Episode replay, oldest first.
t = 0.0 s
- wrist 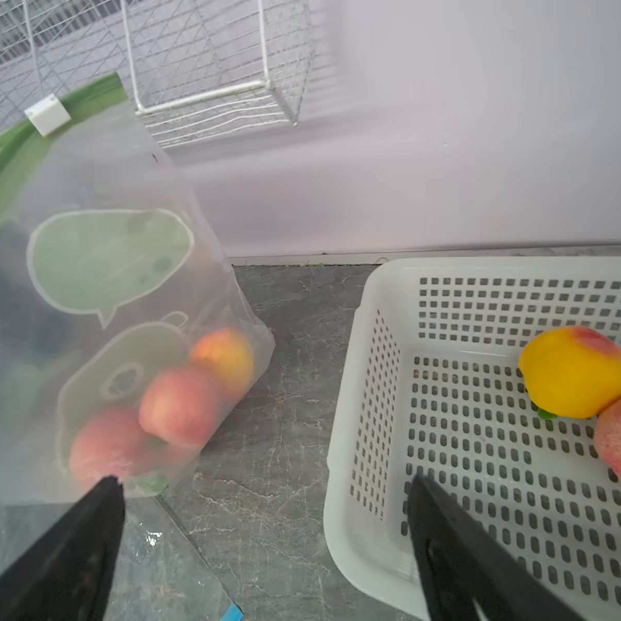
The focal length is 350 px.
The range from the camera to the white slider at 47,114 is one hundred forty-six millimetres.
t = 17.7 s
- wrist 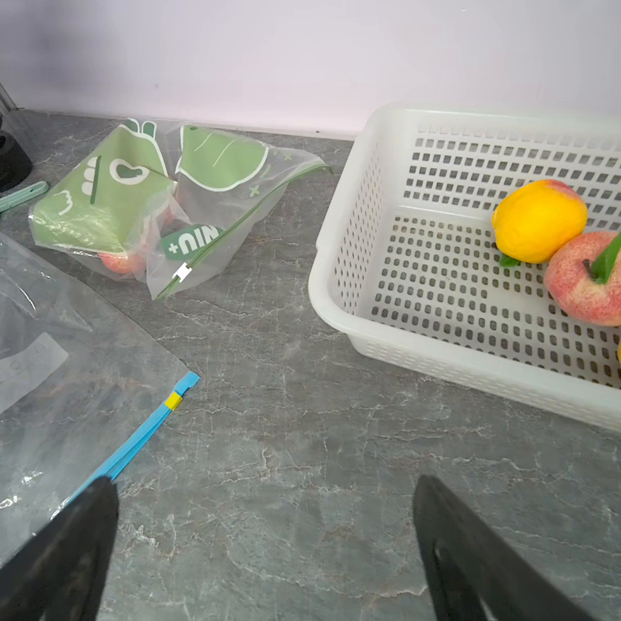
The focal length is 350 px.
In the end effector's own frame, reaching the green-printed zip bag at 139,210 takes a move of one hundred thirty-seven millimetres left, two millimetres up and three hundred seventeen millimetres forward.
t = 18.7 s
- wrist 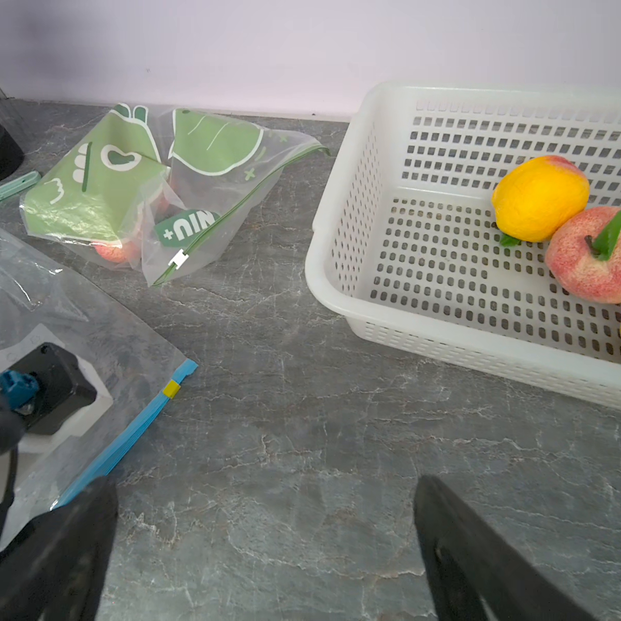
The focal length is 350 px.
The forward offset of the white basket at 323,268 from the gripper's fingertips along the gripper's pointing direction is one hundred sixty-nine millimetres.
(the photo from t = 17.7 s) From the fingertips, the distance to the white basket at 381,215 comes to three hundred sixty millimetres.
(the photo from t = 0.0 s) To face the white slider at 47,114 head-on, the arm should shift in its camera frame up.
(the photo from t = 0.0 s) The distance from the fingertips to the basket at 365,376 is two hundred thirty-one millimetres.
